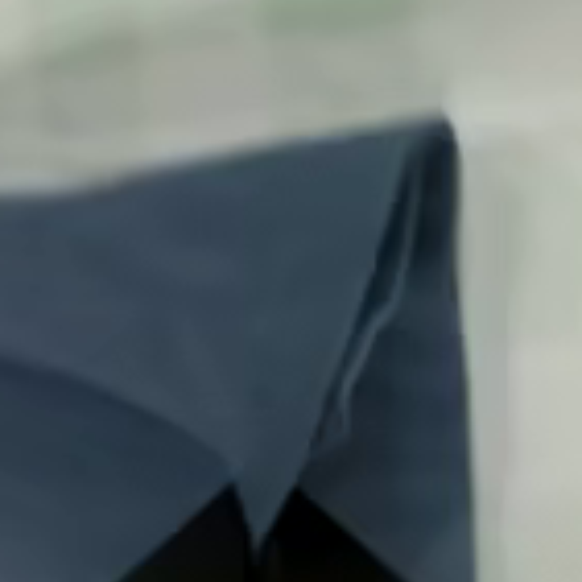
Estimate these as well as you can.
**How much more distant from the viewpoint is the spot at (6, 39) than the spot at (311, 138)? Report lengths in cm.**
approximately 3.7 centimetres

**The spot at (501, 307) — depth? Report lengths in cm.**
approximately 22.4 centimetres

**Say whether the spot at (518, 509) sits closer to the lens than the spot at (559, 92) does.**
nope

